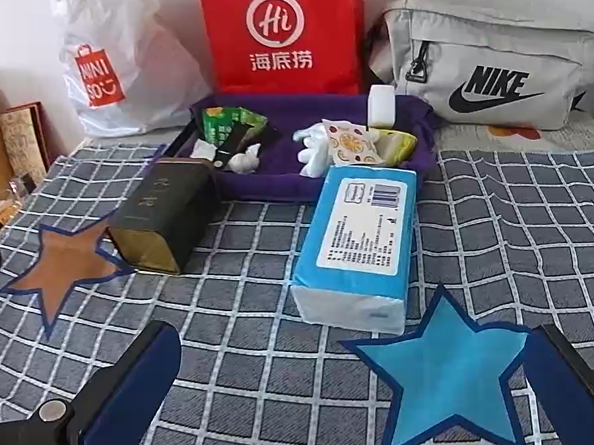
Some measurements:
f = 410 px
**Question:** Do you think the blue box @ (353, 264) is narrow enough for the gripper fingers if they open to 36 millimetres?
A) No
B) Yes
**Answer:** A

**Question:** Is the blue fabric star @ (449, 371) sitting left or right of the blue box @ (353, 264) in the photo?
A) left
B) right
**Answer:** B

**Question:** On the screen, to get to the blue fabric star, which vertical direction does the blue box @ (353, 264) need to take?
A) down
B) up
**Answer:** A

